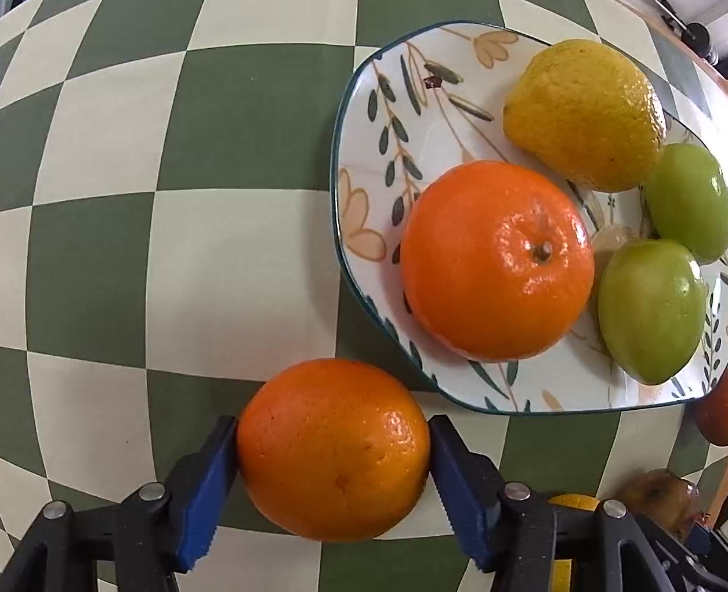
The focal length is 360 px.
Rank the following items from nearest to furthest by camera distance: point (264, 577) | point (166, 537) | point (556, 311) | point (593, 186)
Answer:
point (166, 537) → point (556, 311) → point (593, 186) → point (264, 577)

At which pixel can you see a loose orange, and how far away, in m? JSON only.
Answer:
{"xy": [333, 450], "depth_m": 0.085}

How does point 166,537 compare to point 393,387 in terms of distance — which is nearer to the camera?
point 166,537

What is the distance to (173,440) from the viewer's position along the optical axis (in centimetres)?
12.5

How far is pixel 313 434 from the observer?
0.086 meters

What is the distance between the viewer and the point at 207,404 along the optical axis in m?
0.126

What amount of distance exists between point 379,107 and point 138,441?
0.542 ft

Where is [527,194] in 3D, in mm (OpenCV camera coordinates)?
(42, -27, 83)

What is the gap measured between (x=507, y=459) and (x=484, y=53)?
0.176 meters

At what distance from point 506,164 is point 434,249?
0.035 meters

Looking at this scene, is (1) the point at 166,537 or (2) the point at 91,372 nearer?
(1) the point at 166,537

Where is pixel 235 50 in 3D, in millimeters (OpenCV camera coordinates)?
(-54, -113, 125)

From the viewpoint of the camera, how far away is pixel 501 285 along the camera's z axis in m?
0.082

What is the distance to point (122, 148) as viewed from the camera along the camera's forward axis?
12.0 cm

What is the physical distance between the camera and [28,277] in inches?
4.51

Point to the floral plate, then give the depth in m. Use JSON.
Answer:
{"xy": [375, 125], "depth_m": 0.111}

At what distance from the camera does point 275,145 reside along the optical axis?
0.420 ft

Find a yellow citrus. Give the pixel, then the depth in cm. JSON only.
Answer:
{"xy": [584, 113], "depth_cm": 8.7}

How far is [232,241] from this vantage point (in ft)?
0.416

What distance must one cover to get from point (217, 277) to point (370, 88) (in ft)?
0.289
